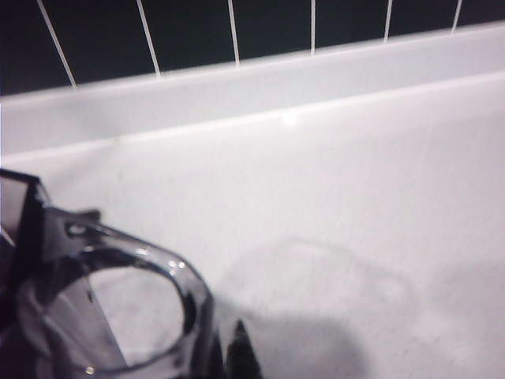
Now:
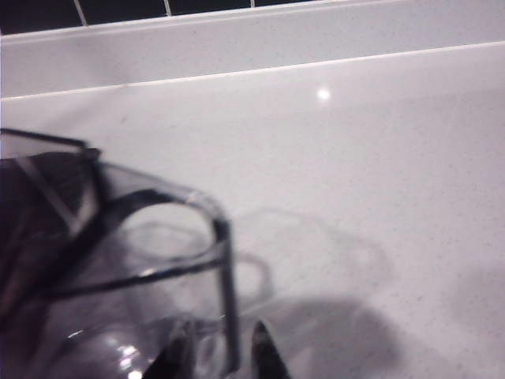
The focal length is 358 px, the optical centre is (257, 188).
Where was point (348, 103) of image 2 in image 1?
[336, 144]
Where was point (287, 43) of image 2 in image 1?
[272, 91]
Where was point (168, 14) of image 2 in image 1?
[157, 75]
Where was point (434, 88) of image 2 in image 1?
[413, 126]
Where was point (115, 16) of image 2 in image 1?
[106, 77]
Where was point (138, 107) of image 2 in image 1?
[133, 162]
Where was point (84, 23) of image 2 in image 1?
[74, 86]
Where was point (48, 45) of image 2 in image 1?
[40, 107]
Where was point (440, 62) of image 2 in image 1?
[415, 100]
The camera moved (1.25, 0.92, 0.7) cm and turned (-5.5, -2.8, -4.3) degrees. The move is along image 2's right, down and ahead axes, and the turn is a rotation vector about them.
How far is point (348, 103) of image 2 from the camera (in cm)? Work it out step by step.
Match in image 1: (336, 144)
Lens distortion: small
Without the rotation = (336, 144) rotated by (5.5, 2.8, 4.3) degrees = (360, 115)
Shift in x = 360 - 348 = 12 px
Pixels from centre = 360 - 257 = 103 px
Depth = (focal length × move right - pixels from centre × move ahead) / shift = (358 × 1.25 - 103 × 0.7) / 12 = (447.5 - 72.1) / 12 = 375.4 / 12 = 31.3 cm
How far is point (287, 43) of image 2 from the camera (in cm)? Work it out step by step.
Match in image 1: (272, 91)
Lens distortion: small
Without the rotation = (272, 91) rotated by (5.5, 2.8, 4.3) degrees = (299, 55)
Shift in x = 299 - 287 = 12 px
Pixels from centre = 299 - 257 = 42 px
Depth = (focal length × move right - pixels from centre × move ahead) / shift = (358 × 1.25 - 42 × 0.7) / 12 = (447.5 - 29.4) / 12 = 418.1 / 12 = 34.8 cm
